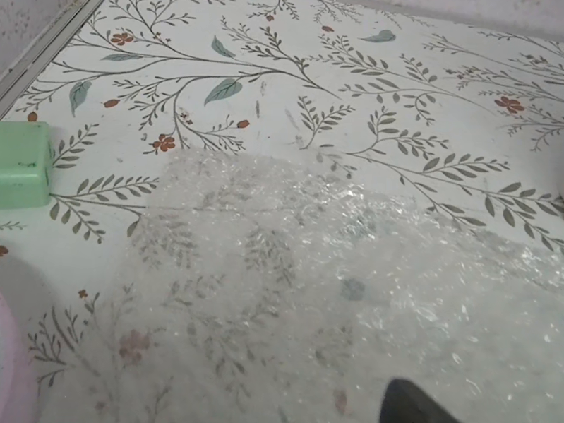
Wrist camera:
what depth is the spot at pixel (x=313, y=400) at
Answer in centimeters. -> approx. 19.9cm
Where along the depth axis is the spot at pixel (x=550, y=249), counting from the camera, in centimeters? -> approx. 26.1cm
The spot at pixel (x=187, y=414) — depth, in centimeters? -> approx. 18.6cm
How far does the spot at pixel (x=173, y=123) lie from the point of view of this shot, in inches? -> approx. 10.7in
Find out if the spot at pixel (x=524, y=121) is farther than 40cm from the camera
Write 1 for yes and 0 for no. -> 0
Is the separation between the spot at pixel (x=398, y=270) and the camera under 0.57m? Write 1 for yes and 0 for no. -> 1
